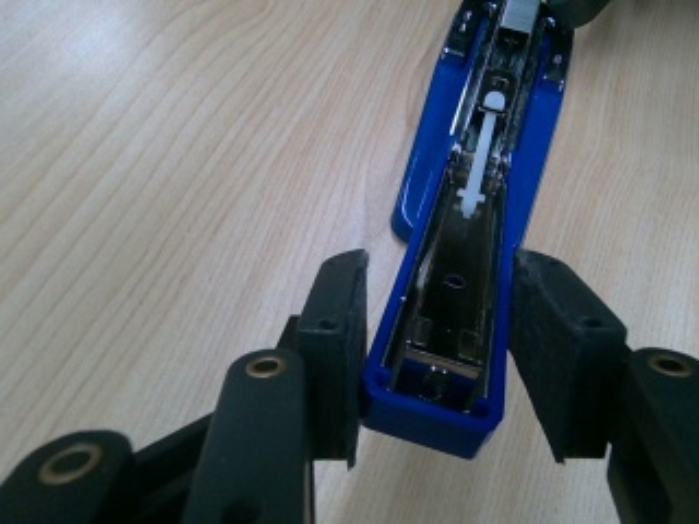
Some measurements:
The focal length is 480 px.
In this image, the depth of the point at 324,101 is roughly 21.1 centimeters.
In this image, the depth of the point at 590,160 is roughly 19.3 centimeters.
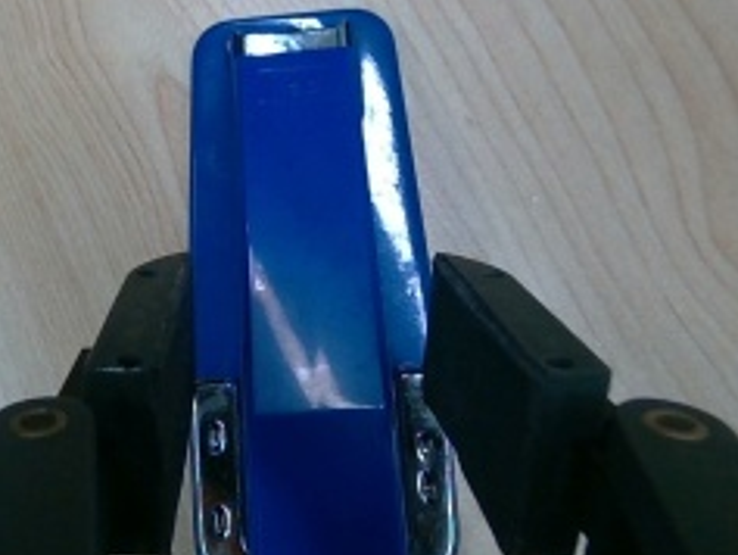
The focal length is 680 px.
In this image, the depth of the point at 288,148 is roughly 13.8 centimeters.
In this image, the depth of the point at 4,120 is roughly 16.0 centimeters.
